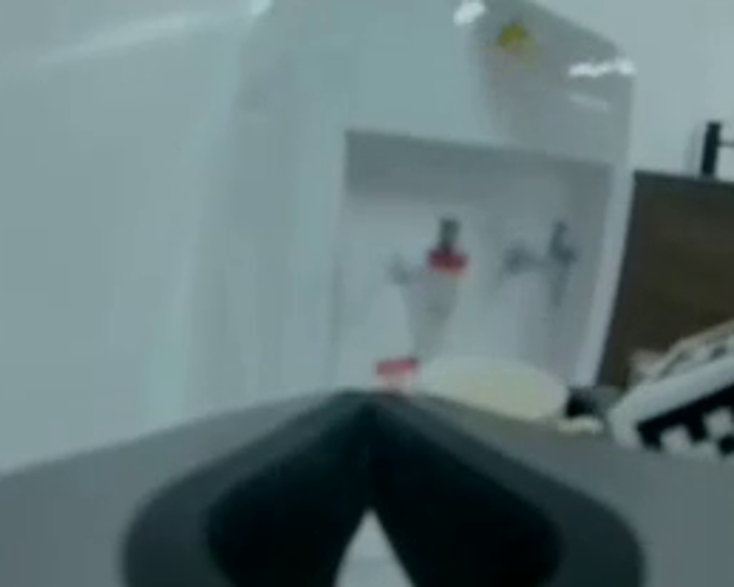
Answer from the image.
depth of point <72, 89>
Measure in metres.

0.396

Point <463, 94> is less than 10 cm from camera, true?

No

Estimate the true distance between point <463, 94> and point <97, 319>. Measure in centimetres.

50.1

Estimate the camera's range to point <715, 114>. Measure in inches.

42.3

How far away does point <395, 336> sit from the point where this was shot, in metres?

0.309

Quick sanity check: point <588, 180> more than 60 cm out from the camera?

No

